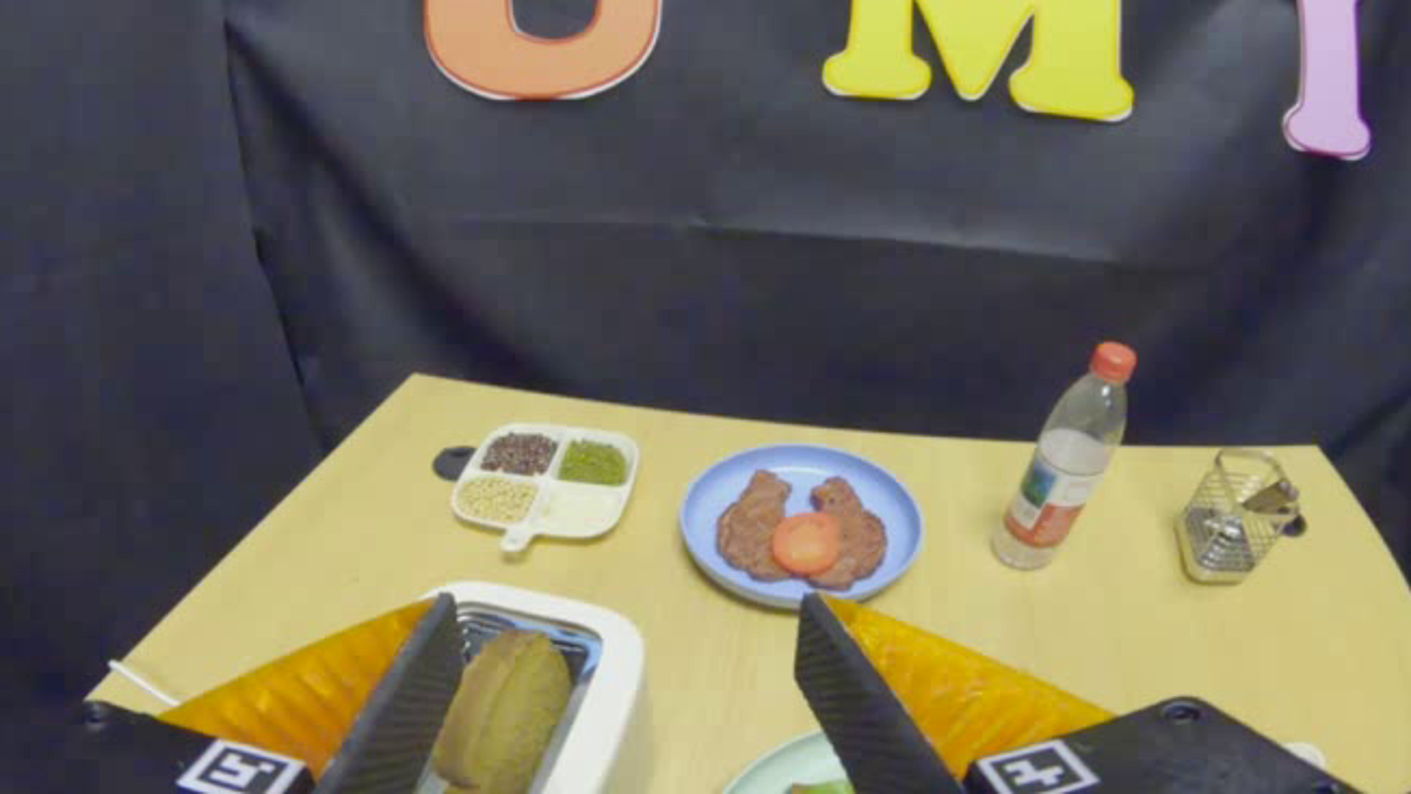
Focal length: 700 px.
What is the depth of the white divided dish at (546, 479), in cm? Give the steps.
Real size ≈ 15.9 cm
Edge pixels: (455, 487), (633, 487)
Size in the image = 633 − 455 = 178 px
Distance from the camera = focal length × real size / size in the image = 700 × 15.9 / 178 = 62.5 cm
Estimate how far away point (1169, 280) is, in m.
0.671
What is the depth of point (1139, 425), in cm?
75.4
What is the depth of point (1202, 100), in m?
0.566
